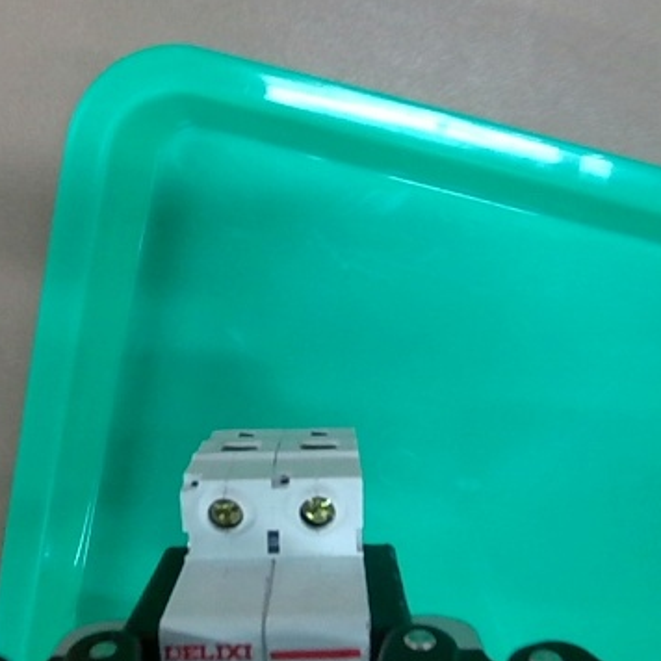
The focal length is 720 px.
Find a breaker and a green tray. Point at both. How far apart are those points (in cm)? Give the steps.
Breaker: pixel (266, 624), depth: about 12.3 cm
Green tray: pixel (621, 375), depth: about 27.1 cm
Difference in the image plane: about 12.6 cm
Depth difference = 27.1 - 12.3 = 14.8 cm
Straight-line distance = sqrt(difference in the image plane^2 + depth difference^2) = sqrt(12.6^2 + 14.8^2) = 19.4 cm
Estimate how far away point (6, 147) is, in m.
0.249
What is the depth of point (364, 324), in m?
0.265
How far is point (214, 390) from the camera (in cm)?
27.0
